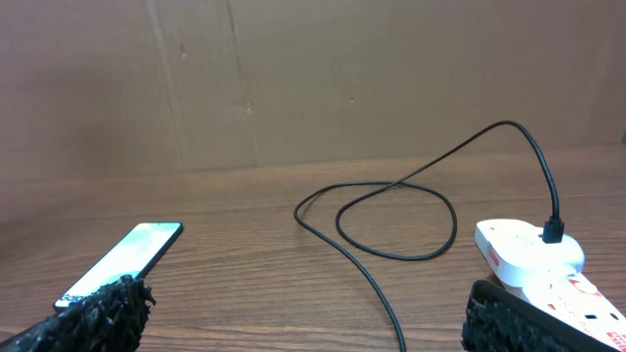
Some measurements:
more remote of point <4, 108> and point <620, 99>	point <4, 108>
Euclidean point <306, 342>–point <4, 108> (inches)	30.0
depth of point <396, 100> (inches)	22.8
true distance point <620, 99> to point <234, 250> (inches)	26.2
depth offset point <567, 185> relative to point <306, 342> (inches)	7.2
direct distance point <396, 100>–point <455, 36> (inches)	5.3
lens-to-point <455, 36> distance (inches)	20.8
